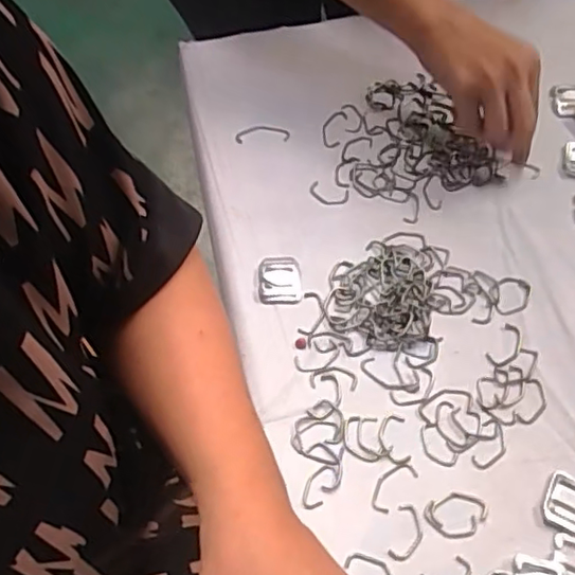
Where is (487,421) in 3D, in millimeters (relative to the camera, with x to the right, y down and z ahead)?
(138, 93, 428)

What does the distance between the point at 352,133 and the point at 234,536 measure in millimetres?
394

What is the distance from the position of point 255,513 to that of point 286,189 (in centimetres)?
32.3

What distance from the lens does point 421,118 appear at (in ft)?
1.886

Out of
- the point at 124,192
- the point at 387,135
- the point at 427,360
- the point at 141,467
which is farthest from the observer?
the point at 387,135

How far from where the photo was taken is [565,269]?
1.598ft

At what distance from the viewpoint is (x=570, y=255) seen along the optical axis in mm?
493

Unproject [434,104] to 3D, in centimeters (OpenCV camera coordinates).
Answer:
(13.4, -16.3, 58.5)

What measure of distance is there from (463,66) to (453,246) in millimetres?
132

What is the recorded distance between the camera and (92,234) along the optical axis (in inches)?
11.60

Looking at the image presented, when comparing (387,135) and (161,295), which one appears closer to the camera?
(161,295)

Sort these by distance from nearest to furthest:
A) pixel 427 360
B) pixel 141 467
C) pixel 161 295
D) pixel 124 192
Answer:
pixel 124 192, pixel 161 295, pixel 141 467, pixel 427 360

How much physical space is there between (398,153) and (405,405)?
22.8 centimetres

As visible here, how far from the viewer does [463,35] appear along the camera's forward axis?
0.486m

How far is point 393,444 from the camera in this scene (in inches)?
16.61

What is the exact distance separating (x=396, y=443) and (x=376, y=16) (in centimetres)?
33.3

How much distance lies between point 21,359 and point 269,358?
0.234m

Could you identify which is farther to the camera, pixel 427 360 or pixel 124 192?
pixel 427 360

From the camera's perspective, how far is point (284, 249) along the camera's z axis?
0.506m

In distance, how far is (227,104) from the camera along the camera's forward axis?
1.929 feet

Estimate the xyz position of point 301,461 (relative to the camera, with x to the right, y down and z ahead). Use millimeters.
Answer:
(10, 117, 419)

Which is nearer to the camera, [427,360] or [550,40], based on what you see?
[427,360]

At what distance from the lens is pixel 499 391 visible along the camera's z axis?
0.439 meters
